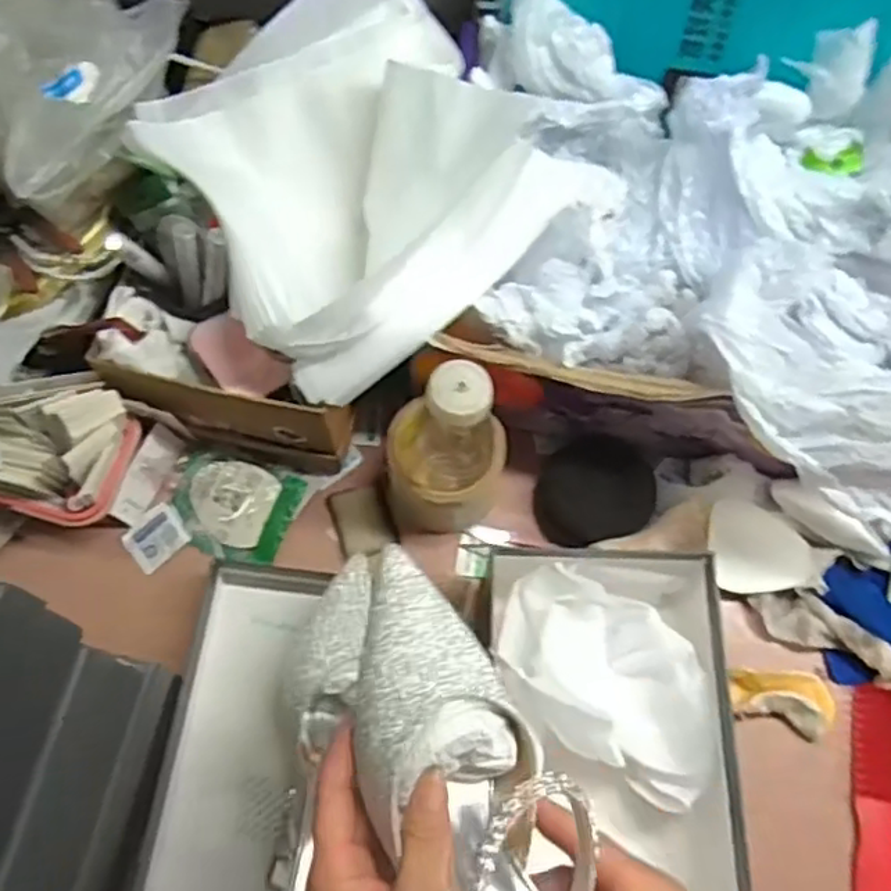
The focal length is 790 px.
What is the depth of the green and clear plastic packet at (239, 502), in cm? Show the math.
Endpoints: (174, 490), (294, 519)
Real span ≈ 10.1 cm
Span in pixels = √((294 − 174)² + (519 − 490)²) = 123 px
Distance from the camera = focal length × real span ÷ span in pixels = 790 × 10.1 ÷ 123 = 64.9 cm
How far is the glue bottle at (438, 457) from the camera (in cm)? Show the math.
Endpoints: (446, 361), (446, 533)
Real span ≈ 12.5 cm
Span in pixels = 533 − 361 = 172 px
Distance from the camera = focal length × real span ÷ span in pixels = 790 × 12.5 ÷ 172 = 57.4 cm
